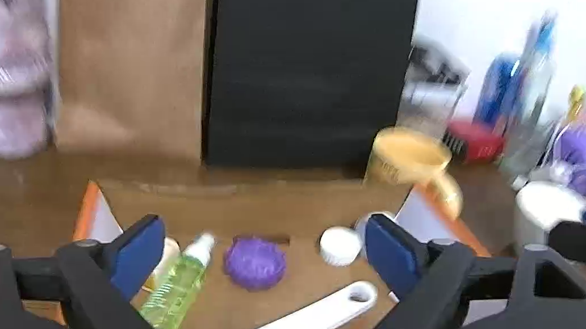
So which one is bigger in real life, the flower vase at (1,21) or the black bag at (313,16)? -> black bag
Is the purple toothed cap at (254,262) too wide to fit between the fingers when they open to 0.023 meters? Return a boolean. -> True
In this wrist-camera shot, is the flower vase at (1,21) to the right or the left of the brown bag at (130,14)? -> left
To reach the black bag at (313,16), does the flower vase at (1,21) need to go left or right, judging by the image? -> right
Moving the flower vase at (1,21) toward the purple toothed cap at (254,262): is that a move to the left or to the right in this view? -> right
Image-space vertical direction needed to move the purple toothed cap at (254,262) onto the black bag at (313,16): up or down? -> up
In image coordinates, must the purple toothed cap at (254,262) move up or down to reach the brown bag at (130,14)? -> up
